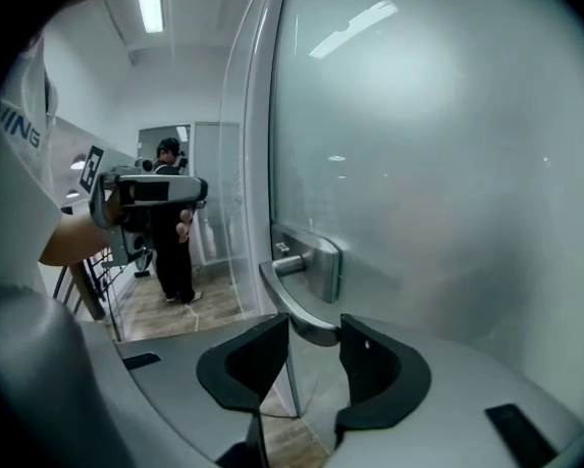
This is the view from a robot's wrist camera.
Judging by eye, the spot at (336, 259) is 15.5 cm from the camera.
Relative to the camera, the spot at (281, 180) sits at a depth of 23.8 cm.
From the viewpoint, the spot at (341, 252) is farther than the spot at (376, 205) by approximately 4.3 cm.
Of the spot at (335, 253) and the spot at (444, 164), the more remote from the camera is the spot at (335, 253).
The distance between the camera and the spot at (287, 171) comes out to 21.8 cm.
